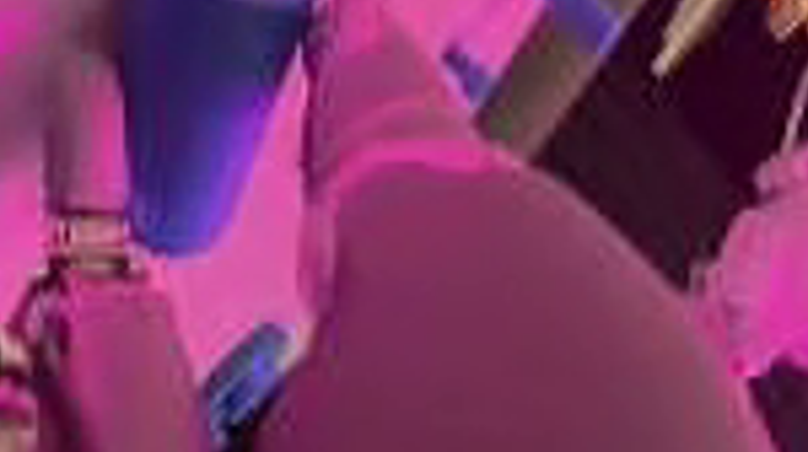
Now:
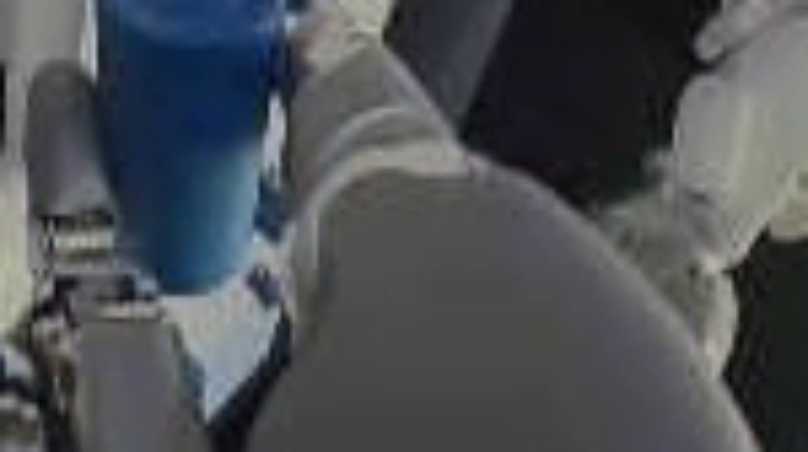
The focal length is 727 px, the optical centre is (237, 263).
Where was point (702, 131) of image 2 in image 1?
[743, 253]
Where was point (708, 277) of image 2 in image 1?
[729, 378]
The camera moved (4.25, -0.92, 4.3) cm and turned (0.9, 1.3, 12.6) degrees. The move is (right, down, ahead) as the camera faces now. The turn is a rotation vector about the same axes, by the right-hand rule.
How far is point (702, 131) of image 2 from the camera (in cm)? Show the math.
Same point in image 1: (743, 253)
Lens distortion: too large to triangulate
Depth by eye ≈ 34.6 cm
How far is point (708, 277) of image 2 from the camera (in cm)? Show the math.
Same point in image 1: (729, 378)
Lens distortion: too large to triangulate
Depth by eye ≈ 34.1 cm
